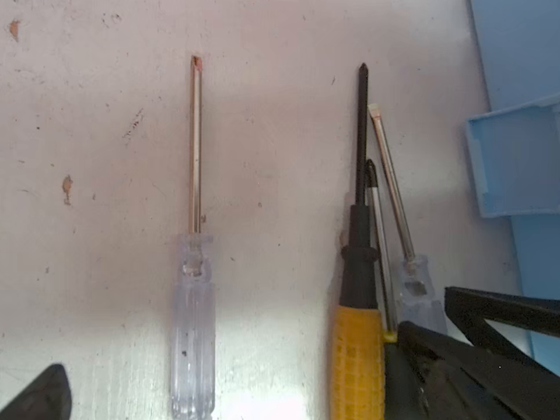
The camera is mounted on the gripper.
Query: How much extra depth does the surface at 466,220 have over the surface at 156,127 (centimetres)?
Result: 5.2 centimeters
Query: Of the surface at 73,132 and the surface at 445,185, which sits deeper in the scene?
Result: the surface at 445,185
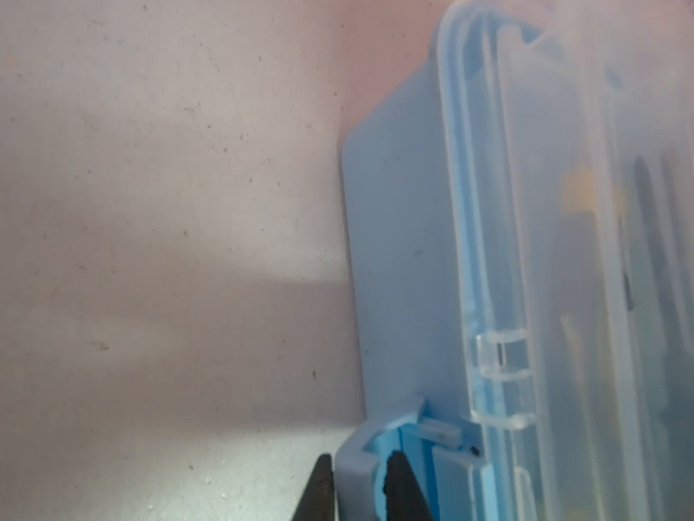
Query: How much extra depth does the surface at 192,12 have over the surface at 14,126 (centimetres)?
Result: 2.8 centimeters
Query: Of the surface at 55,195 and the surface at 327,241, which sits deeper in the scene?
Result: the surface at 327,241
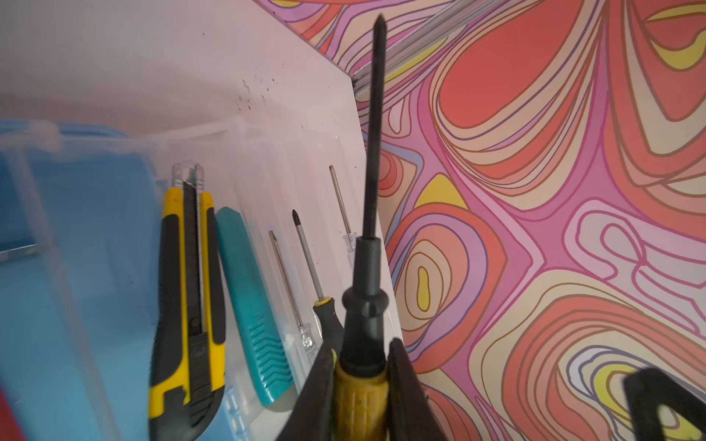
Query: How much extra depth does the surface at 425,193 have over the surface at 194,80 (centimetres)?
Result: 28.8 centimeters
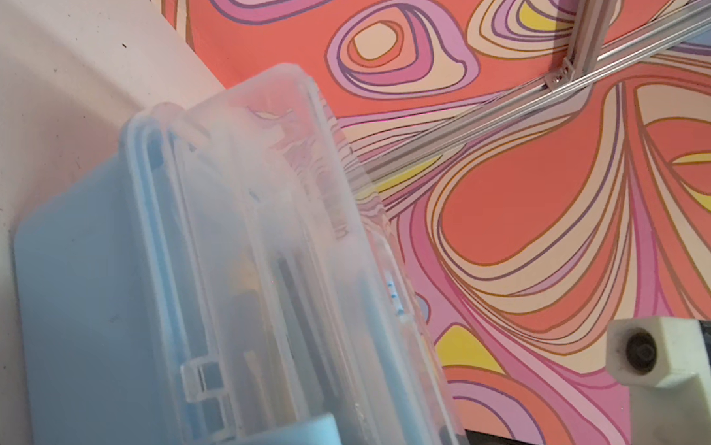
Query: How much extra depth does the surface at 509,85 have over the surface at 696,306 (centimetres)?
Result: 13.7 centimeters
